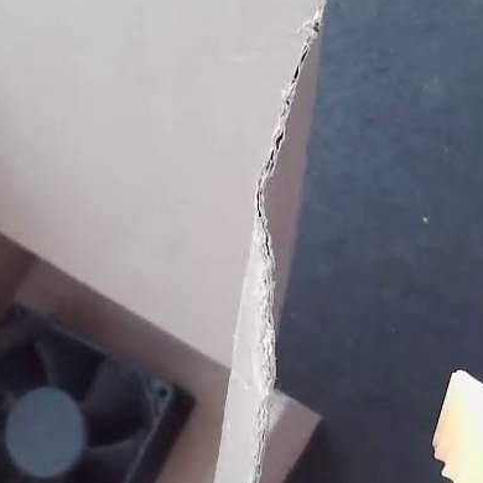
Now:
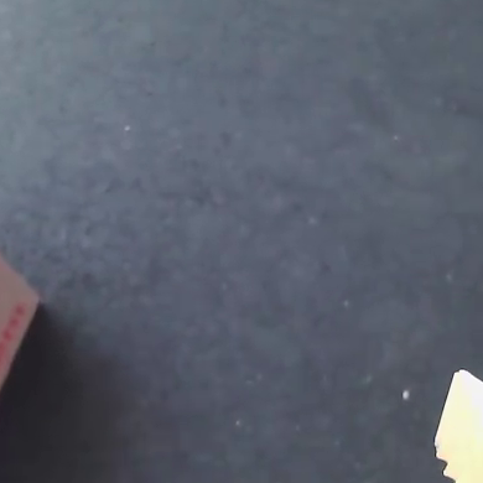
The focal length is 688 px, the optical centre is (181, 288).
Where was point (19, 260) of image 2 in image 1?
[294, 366]
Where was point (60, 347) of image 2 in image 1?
[334, 475]
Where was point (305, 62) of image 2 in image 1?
out of view
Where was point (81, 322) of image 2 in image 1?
[360, 451]
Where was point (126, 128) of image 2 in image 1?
[424, 218]
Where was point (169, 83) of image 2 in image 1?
[470, 167]
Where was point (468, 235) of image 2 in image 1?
out of view
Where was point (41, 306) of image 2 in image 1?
[317, 425]
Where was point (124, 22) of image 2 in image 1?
[414, 73]
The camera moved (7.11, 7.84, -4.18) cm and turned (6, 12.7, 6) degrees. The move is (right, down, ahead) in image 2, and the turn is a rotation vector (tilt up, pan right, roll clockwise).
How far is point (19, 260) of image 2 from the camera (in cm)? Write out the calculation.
Same point in image 1: (294, 366)
Lens distortion: small
Corrected for the turn = (294, 366) rotated by (-6, -12.7, -6) degrees = (153, 434)
Shift in y = 434 − 260 = 174 px
Pixels from centre = 434 − 288 = 146 px
Depth = (focal length × move down − pixels from centre × move ahead) / shift = (688 × 7.84 − 146 × (-4.18)) / 174 = (5393.92 − (-610.28)) / 174 = 6004.2 / 174 = 34.5 cm
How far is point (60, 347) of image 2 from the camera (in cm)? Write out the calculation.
Same point in image 1: (334, 475)
Lens distortion: too large to triangulate
Estimated depth ≈ 32.1 cm
